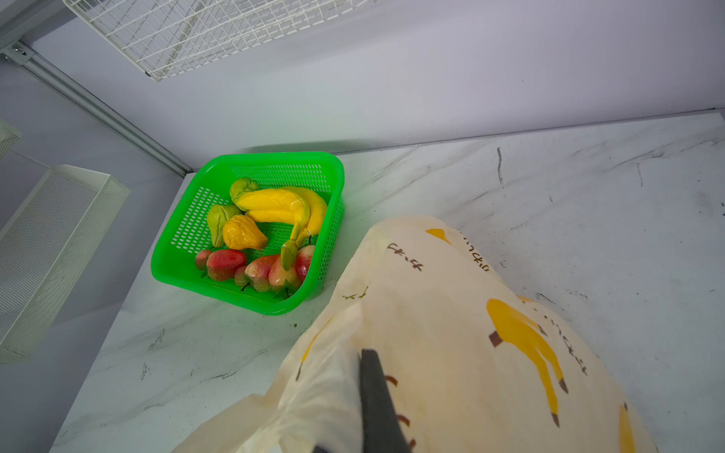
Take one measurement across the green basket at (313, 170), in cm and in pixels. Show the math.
Actual size ≈ 26.3 cm
Edges: (227, 302), (274, 153)
Size in the image = √((274 - 227)² + (302 - 153)²) = 156 px
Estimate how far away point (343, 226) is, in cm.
48.5
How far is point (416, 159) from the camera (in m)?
0.49
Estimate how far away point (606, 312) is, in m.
0.30
